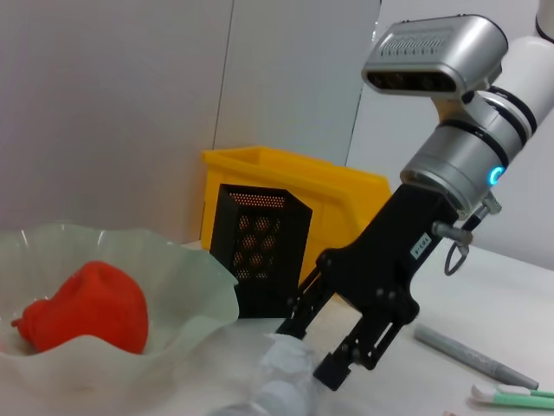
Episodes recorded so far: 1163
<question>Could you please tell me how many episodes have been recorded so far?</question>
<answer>1163 episodes</answer>
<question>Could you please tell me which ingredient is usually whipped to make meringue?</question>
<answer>Egg whites</answer>
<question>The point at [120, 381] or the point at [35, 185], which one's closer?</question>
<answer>The point at [120, 381].</answer>
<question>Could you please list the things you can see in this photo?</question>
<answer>Robot arm with gripper, bowl, red object, yellow bin, black mesh holder, clear plastic item, grey marker-like stick, green and white items</answer>
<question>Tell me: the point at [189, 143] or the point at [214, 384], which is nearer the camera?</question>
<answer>The point at [214, 384].</answer>
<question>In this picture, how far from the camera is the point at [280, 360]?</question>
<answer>Approx. 33.8 cm.</answer>
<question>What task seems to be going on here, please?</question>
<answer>A robot arm appears to be reaching for or handling a clear plastic item on the table.</answer>
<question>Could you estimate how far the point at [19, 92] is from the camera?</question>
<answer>Approx. 42.2 cm.</answer>
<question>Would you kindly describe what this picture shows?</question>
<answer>A silver and black robot arm reaches down to a white table that holds a wavy-edged bowl with a red object inside, a yellow bin, a black mesh holder and a few small items.</answer>
